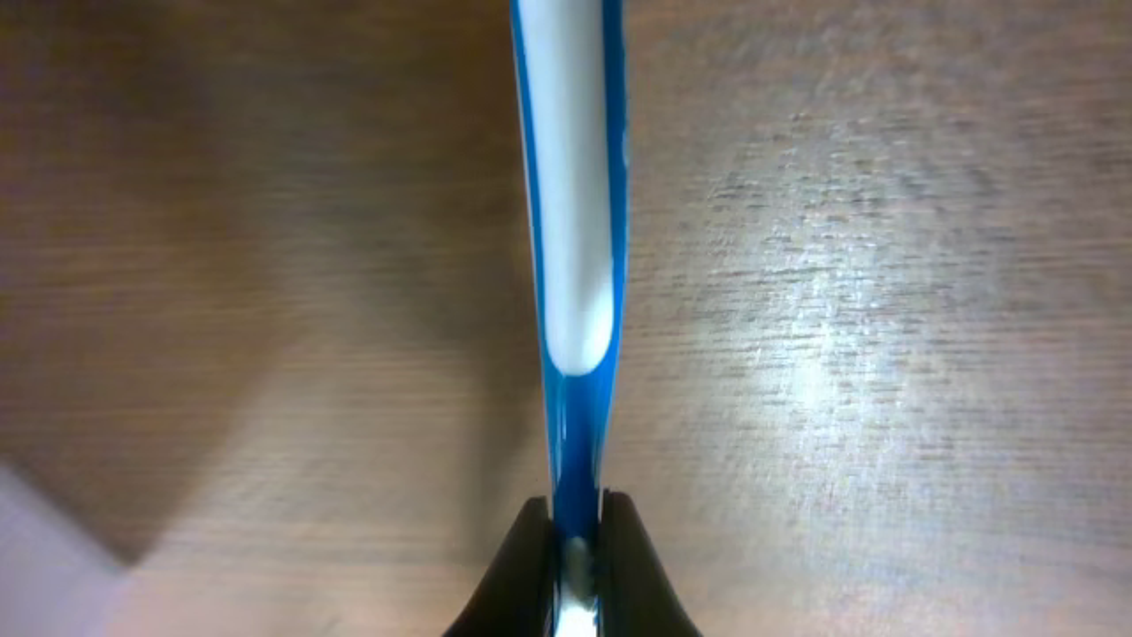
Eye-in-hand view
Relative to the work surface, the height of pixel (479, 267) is 0 mm.
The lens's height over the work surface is 78 mm.
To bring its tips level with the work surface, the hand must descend 25 mm.
